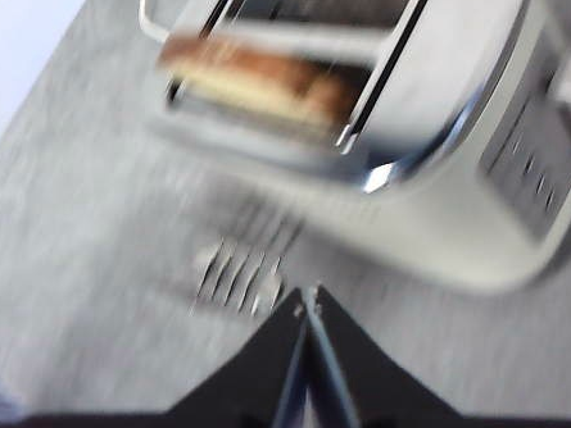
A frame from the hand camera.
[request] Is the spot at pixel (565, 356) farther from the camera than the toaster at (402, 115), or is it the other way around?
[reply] spot at pixel (565, 356)
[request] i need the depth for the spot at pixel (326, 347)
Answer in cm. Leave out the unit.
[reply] 10.1
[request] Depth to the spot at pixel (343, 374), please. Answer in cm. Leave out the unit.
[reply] 9.1
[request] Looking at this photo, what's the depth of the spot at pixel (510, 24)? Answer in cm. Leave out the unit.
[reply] 24.4
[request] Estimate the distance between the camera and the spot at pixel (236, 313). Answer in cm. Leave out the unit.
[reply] 51.1
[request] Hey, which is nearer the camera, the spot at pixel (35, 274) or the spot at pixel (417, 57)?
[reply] spot at pixel (417, 57)
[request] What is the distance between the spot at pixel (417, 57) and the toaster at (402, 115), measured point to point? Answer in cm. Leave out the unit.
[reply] 3.1
